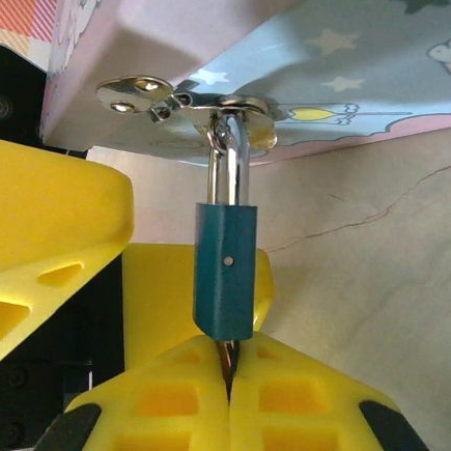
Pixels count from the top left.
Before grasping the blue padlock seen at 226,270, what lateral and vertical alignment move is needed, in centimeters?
left: 0.0 centimetres and up: 2.8 centimetres
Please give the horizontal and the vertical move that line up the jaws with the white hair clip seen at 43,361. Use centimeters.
not in view
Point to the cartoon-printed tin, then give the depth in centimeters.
392,47, 5.7 centimetres
